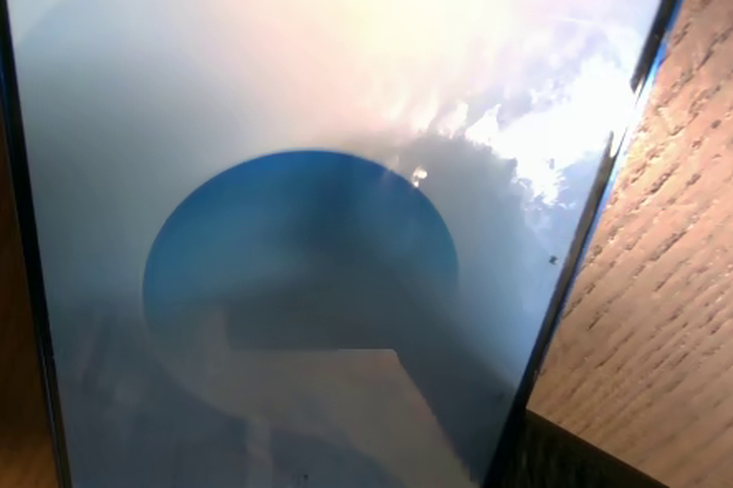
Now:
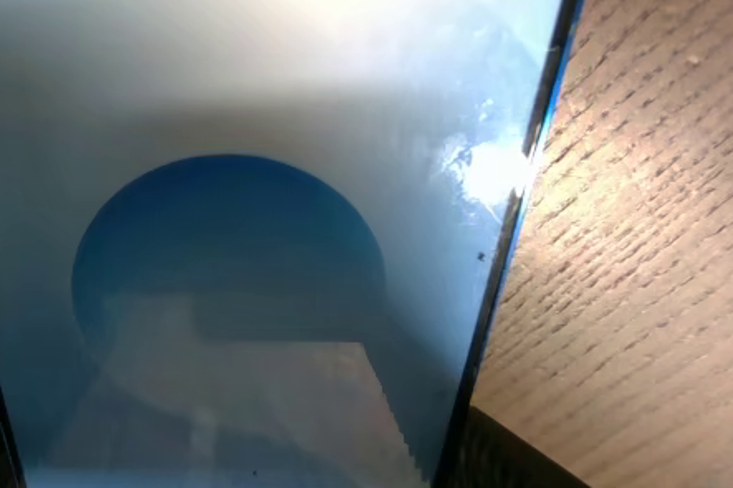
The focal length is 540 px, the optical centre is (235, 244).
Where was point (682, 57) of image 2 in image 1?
out of view
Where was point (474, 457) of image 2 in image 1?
on the gripper
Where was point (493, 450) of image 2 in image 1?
on the gripper
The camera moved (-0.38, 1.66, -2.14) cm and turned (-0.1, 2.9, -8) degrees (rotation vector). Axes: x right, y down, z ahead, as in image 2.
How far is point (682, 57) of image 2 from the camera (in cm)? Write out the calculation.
Same point in image 1: out of view, so can't triangulate
Estimated depth ~ 9.5 cm
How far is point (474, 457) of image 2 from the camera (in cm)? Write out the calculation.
Same point in image 1: it moves with the camera, so can't triangulate
Estimated depth ~ 8.1 cm
